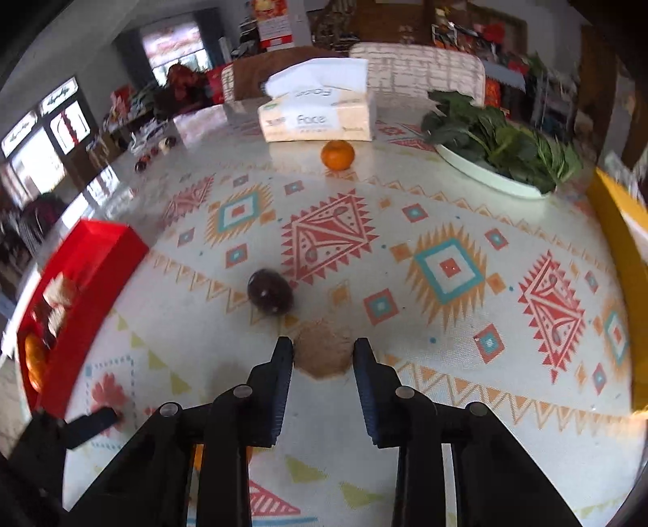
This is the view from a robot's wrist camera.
Check whether the distance from the camera to the beige rough cake @ <323, 352> exceeds 20 centimetres. Answer yes or no.
no
Check whether the distance from the camera to the spot at pixel <216, 81> exceeds 90 centimetres. Answer yes or no.
yes
Check whether the distance from the camera to the dark fruit @ <270, 291> exceeds 9 centimetres. Answer yes or no.
yes
Check whether the distance from the camera to the spot at pixel <187, 350> exceeds 6 centimetres. Answer yes or no.
yes
Check whether the distance from the camera to the spot at pixel <244, 78> exceeds 44 centimetres. Answer yes or no.
yes
Check whether the distance from the camera to the spot at pixel <439, 237> exceeds 10 centimetres. Answer yes or no.
yes
closer one? the spot at pixel <156, 250> / the spot at pixel <145, 387>
the spot at pixel <145, 387>
